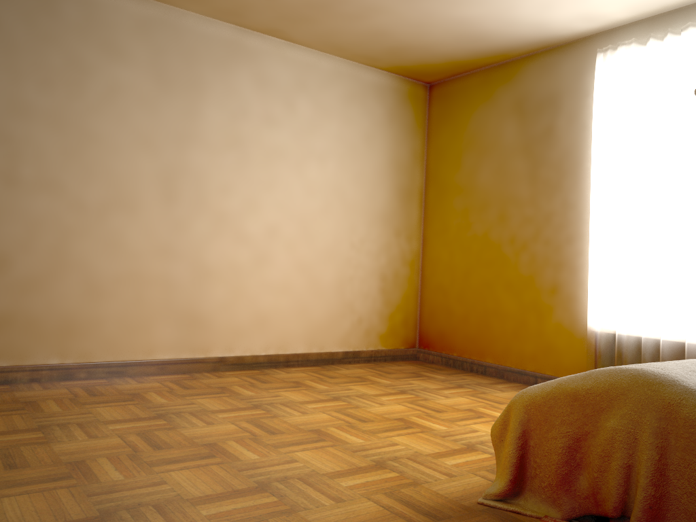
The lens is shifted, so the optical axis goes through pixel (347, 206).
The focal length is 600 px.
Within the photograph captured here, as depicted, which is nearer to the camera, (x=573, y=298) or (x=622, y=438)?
(x=622, y=438)

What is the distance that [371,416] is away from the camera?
3.11 meters

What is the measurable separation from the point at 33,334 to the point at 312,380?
5.65ft

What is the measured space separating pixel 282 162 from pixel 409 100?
1.45 meters

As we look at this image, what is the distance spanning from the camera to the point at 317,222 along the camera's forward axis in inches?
186

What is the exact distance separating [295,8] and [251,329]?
7.43 feet

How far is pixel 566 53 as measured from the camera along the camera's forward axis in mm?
4343

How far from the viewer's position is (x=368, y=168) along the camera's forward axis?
16.5 feet

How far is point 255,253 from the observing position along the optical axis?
14.4ft

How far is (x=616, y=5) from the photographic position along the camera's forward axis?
3727 mm

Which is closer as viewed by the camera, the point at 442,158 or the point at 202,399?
the point at 202,399

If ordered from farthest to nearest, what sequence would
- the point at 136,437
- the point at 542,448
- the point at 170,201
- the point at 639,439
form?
the point at 170,201
the point at 136,437
the point at 542,448
the point at 639,439

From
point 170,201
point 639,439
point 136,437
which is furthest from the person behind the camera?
point 170,201

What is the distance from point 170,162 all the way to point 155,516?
105 inches

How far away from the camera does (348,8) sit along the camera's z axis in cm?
399

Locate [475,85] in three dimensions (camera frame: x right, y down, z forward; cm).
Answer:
(107, -101, 503)

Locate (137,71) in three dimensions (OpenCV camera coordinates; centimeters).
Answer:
(-138, -89, 394)

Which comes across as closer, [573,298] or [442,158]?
[573,298]

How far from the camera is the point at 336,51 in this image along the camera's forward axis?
15.8 feet

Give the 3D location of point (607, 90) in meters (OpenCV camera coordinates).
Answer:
(1.71, -0.77, 3.94)

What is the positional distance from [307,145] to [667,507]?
11.6 feet

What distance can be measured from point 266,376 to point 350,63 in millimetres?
2576

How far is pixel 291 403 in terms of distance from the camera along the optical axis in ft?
10.9
